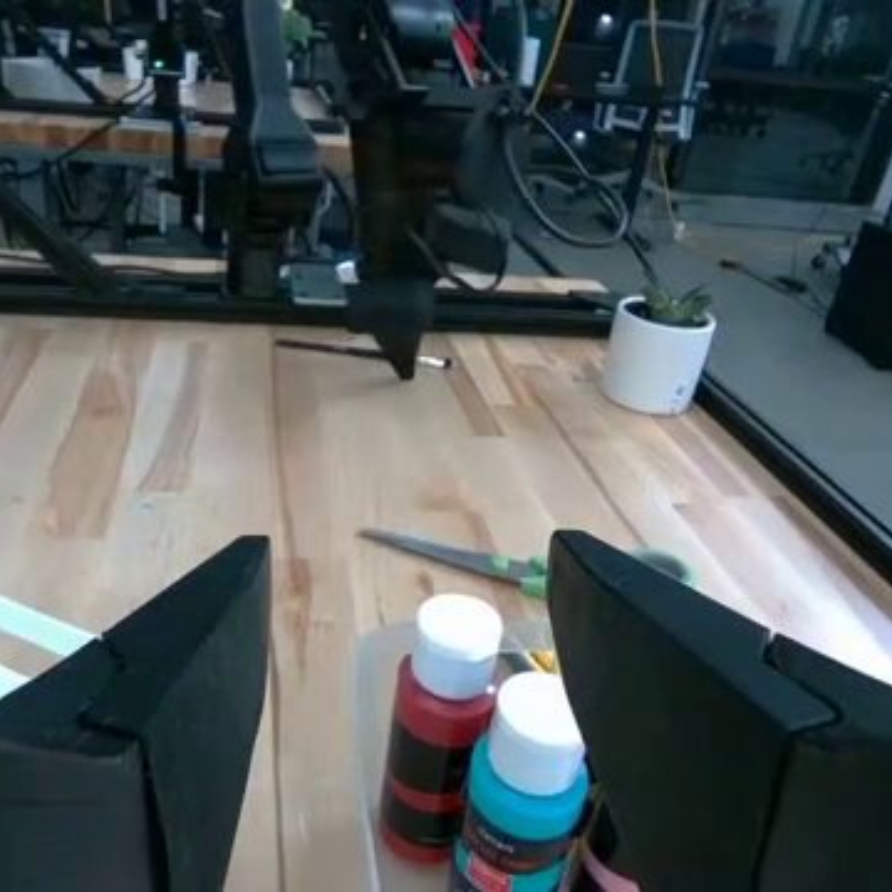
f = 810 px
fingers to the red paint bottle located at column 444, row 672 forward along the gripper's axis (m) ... 0.107
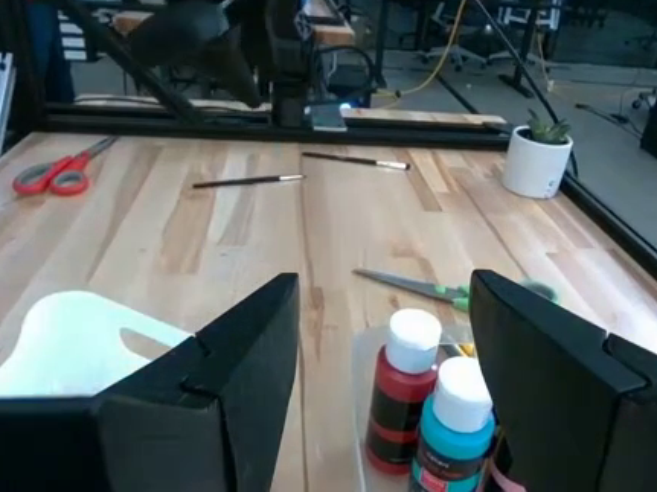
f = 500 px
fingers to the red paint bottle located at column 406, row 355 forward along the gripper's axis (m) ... 0.107
